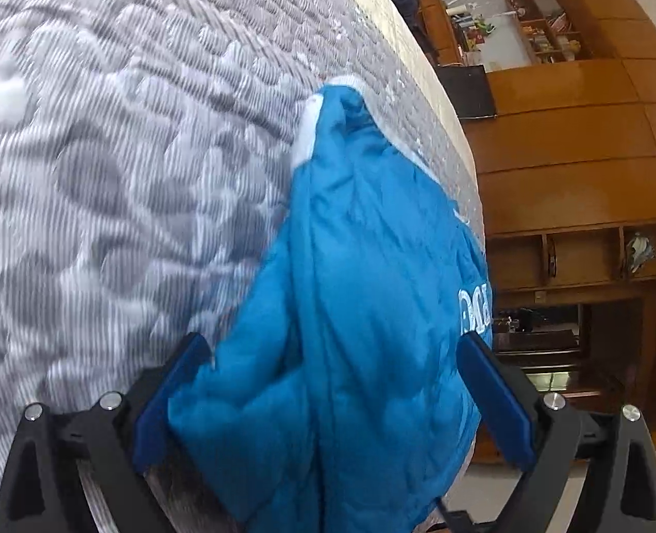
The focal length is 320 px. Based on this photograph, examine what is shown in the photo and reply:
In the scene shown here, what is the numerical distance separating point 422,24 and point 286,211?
101.58 inches

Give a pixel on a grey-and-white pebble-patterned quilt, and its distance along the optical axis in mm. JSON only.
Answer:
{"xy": [73, 169], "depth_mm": 72}

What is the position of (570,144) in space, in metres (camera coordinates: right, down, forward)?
(1.368, -0.671, 1.302)

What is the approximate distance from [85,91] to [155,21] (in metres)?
0.047

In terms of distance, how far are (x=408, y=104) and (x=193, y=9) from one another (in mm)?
302

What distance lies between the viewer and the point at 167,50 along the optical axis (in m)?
0.096

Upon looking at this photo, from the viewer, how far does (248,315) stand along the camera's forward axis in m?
0.111

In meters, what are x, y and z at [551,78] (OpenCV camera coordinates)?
(1.381, -1.137, 1.329)

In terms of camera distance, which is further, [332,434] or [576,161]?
[576,161]

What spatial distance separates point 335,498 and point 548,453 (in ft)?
0.302

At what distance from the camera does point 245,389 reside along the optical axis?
0.322 ft

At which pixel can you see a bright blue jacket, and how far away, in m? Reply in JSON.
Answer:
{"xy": [362, 324], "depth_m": 0.120}

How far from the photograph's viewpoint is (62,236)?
0.232 ft

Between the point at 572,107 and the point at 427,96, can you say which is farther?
the point at 572,107

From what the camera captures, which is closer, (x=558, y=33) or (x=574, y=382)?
(x=558, y=33)

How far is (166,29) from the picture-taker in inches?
3.65

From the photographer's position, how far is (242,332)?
0.107m

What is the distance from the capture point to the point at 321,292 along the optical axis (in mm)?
116

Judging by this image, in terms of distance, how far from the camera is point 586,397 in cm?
177.5
